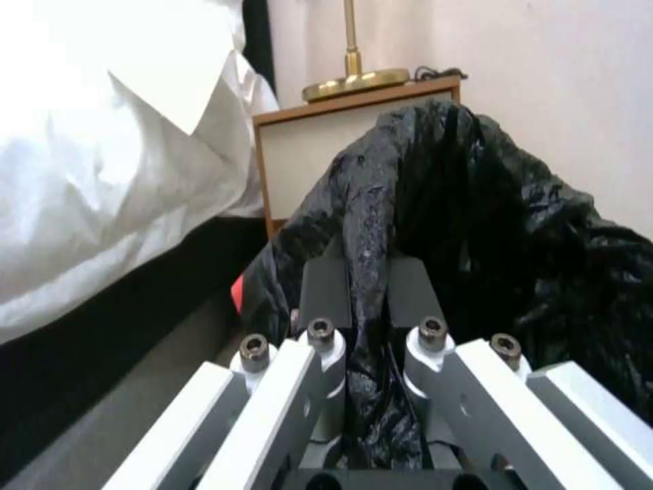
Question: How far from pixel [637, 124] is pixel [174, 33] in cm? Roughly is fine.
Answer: 95 cm.

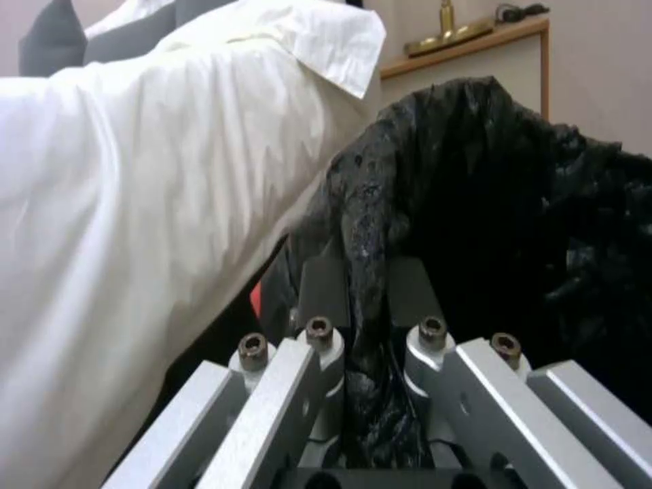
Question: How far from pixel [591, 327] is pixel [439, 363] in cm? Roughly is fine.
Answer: 17 cm.

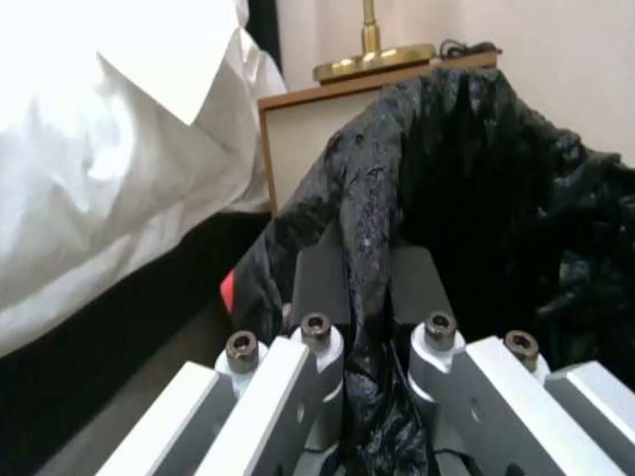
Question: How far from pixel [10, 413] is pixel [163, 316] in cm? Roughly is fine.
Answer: 20 cm.

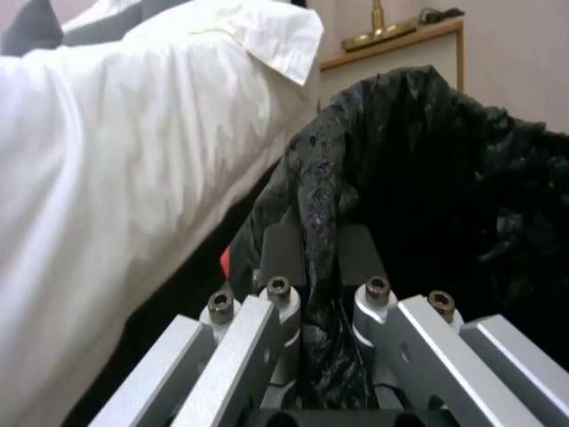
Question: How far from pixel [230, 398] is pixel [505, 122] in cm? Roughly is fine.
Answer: 21 cm.

